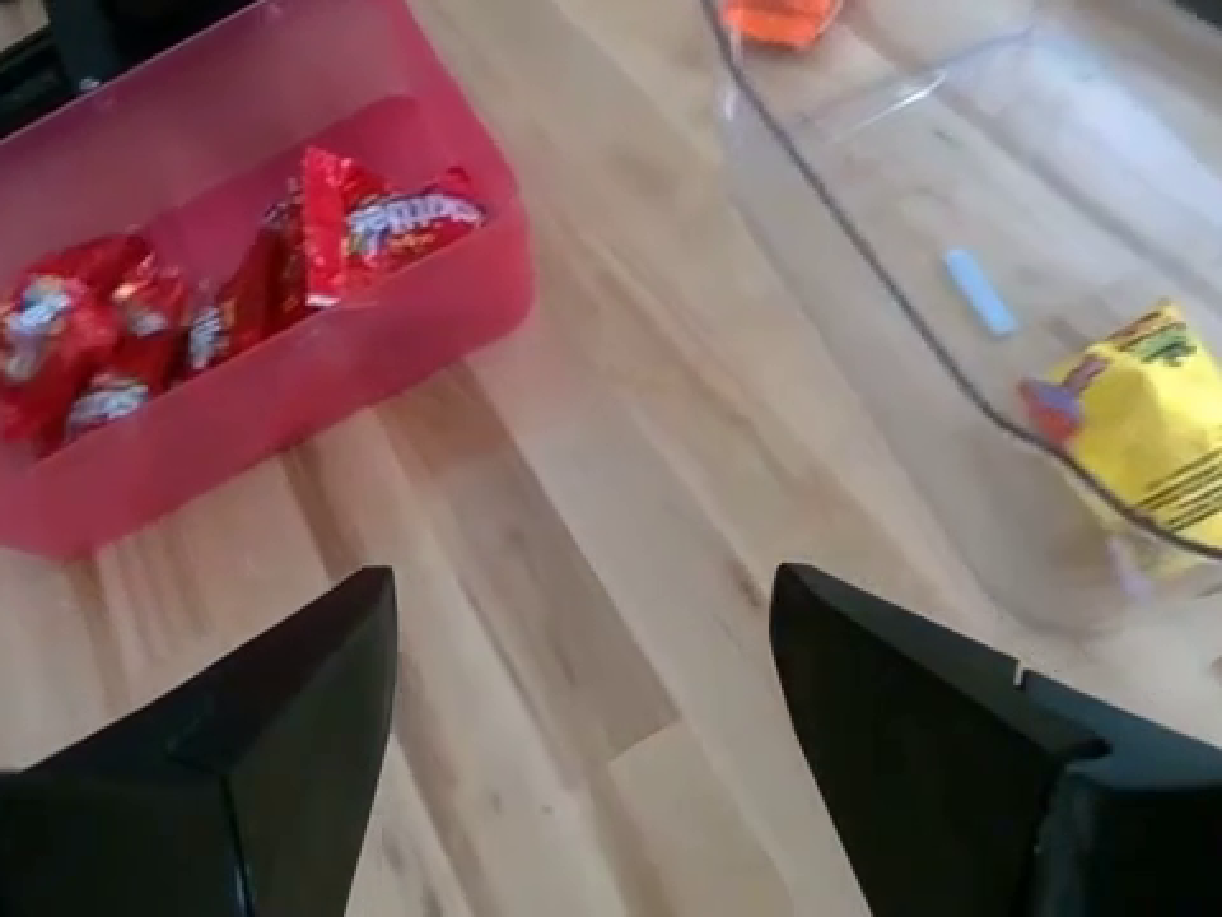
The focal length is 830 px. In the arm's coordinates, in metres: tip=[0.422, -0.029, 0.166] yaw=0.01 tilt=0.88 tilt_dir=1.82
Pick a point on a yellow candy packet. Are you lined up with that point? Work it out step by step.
Yellow candy packet: pixel (1141, 408)
Spot straight below the gripper: (705, 769)
Error right in the image ≈ 0.137 m
Error up in the image ≈ 0.091 m
Image right, in the arm's axes = (cos(yaw), sin(yaw)) = (cos(0.01), sin(0.01)) = (1.000, 0.010)
Image up, in the arm's axes = (-sin(yaw), cos(yaw)) = (-0.010, 1.000)
Move = error right × image right + error up × image up = 0.137 × (1.000, 0.010) + 0.091 × (-0.010, 1.000) = (0.136, 0.092) m
New position = tip + move = (0.422, -0.029) + (0.136, 0.092) = (0.558, 0.063) m
Distance to move = √(0.136² + 0.092²) = 0.164 m
Lined up (within 0.02 m)? 0.164 ≥ 0.02, so no
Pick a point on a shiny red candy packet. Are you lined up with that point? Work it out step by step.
Shiny red candy packet: pixel (378, 227)
Spot straight below the gripper: (705, 769)
Error right in the image ≈ -0.111 m
Error up in the image ≈ 0.212 m
Image right, in the arm's axes = (cos(yaw), sin(yaw)) = (cos(0.01), sin(0.01)) = (1.000, 0.010)
Image up, in the arm's axes = (-sin(yaw), cos(yaw)) = (-0.010, 1.000)
Move = error right × image right + error up × image up = -0.111 × (1.000, 0.010) + 0.212 × (-0.010, 1.000) = (-0.113, 0.211) m
New position = tip + move = (0.422, -0.029) + (-0.113, 0.211) = (0.309, 0.182) m
Distance to move = √((-0.113)² + 0.211²) = 0.239 m
Lined up (within 0.02 m)? 0.239 ≥ 0.02, so no
